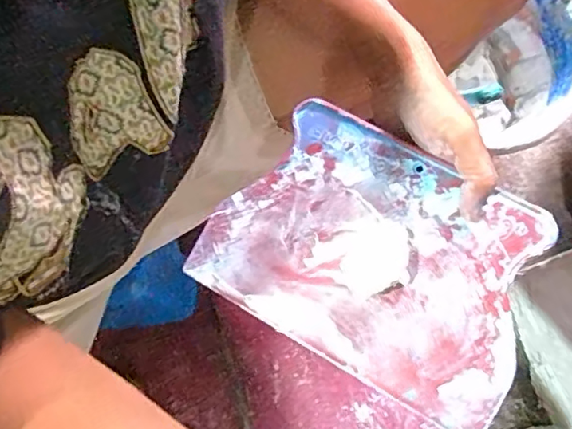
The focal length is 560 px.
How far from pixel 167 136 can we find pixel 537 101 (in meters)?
0.460

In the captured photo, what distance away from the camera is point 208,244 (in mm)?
379

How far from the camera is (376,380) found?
343 millimetres

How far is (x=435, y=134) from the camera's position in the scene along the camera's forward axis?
12.77 inches

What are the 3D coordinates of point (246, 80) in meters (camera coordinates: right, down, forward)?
(-0.031, -0.107, 0.452)

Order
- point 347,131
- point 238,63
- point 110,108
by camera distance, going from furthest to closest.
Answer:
1. point 238,63
2. point 347,131
3. point 110,108

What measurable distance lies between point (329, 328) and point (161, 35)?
0.197m

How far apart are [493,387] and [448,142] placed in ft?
0.482

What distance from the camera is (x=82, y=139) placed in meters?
0.324

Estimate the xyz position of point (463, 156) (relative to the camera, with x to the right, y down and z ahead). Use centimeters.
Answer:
(10.3, -3.3, 31.9)

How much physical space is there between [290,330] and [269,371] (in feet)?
1.129

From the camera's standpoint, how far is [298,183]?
364mm

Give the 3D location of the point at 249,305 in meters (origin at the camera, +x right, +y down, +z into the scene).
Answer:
(-0.023, 0.058, 0.365)

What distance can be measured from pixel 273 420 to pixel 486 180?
18.52 inches

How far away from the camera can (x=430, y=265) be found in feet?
1.107

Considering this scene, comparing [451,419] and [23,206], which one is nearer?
[23,206]

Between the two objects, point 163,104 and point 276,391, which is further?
point 276,391

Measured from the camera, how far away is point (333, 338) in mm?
351

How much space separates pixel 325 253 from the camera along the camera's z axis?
356mm

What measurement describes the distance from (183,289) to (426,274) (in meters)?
0.378

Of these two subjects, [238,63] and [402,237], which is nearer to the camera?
[402,237]

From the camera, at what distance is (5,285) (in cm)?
30.5

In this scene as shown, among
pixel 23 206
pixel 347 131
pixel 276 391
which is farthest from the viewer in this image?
pixel 276 391
